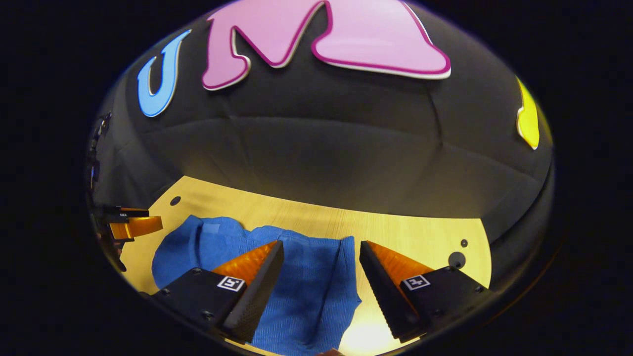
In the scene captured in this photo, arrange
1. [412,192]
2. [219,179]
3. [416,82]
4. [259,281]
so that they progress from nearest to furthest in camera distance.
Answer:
[259,281]
[416,82]
[412,192]
[219,179]

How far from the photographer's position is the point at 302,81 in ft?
0.53

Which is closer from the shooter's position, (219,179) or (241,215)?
(241,215)

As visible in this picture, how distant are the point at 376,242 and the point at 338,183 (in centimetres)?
15.2

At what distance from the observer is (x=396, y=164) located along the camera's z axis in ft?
0.73

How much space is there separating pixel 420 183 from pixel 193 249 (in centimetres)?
48.9

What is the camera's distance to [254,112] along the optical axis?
21.2cm

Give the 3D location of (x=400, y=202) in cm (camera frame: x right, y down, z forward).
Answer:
(16.9, 4.8, 29.0)

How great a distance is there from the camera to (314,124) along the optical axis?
210 mm

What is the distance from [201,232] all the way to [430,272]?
1.391 feet

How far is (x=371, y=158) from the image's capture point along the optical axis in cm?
23.0

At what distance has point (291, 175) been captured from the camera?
1.015 ft

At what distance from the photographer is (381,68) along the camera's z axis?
0.12m

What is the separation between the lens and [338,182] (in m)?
0.29

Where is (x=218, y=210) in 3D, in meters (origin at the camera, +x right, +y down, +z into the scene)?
(-0.262, 0.087, 0.357)

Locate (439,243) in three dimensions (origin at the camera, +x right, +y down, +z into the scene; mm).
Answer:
(263, 151, 242)

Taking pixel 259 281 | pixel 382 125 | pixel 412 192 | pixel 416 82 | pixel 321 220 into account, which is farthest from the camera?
pixel 321 220

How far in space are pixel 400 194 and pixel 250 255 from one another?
271 millimetres

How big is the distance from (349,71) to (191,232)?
0.47m

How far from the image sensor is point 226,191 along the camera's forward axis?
1.379 ft

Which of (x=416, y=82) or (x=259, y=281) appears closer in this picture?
(x=259, y=281)

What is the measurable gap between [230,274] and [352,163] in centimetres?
23.0

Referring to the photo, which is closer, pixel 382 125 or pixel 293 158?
pixel 382 125
